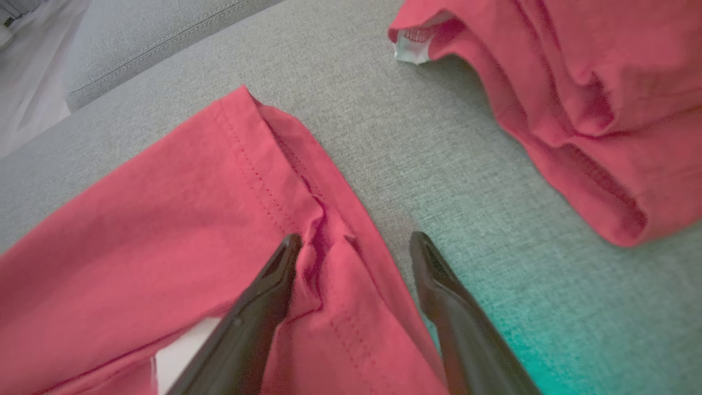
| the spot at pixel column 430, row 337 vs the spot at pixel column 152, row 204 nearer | the spot at pixel column 430, row 337 |
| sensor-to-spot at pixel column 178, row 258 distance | 0.109 m |
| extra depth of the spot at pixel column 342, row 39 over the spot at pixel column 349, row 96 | 0.024 m |
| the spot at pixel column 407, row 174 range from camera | 0.109 m |
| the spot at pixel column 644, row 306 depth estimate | 0.076 m |
